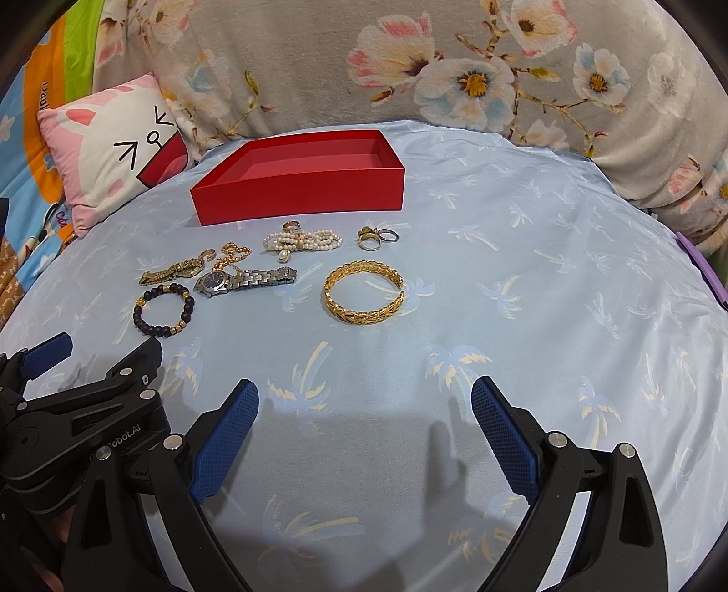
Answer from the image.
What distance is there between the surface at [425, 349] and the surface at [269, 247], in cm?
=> 16.2 cm.
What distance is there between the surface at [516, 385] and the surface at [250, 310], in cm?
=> 18.1 cm.
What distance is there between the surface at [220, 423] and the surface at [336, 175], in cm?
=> 25.3 cm.
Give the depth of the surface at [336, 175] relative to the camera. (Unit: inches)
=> 10.4 in.
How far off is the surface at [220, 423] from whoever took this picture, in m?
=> 0.079 m.
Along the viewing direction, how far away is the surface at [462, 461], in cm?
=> 11.6 cm.
